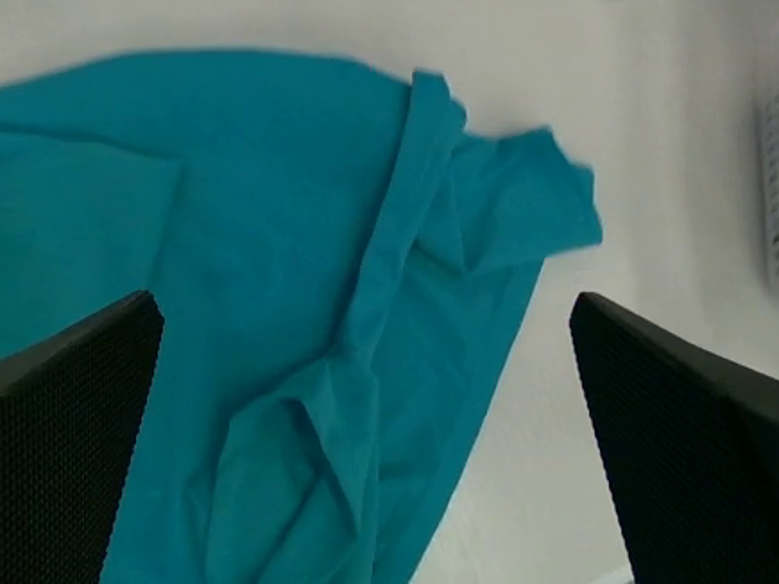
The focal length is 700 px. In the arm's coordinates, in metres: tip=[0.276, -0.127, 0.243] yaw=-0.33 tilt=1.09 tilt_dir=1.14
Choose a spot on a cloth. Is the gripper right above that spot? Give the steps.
Cloth: at (339, 249)
Where the gripper would land: (280, 347)
Offset right in the picture ~ 0.030 m
Offset up in the picture ~ 0.052 m
Picture right, in the arm's axes = (cos(yaw), sin(yaw)) = (cos(-0.33), sin(-0.33)) = (0.946, -0.324)
Picture up, in the arm's axes = (-sin(yaw), cos(yaw)) = (0.324, 0.946)
Move = offset right * picture right + offset up * picture up = 0.030 * (0.946, -0.324) + 0.052 * (0.324, 0.946) = (0.045, 0.039) m
Target = tip + move = (0.276, -0.127) + (0.045, 0.039) = (0.321, -0.088) m
Length of the move = sqrt(0.045**2 + 0.039**2) = 0.060 m
Lined up (within 0.02 m)? 0.060 >= 0.02, so no
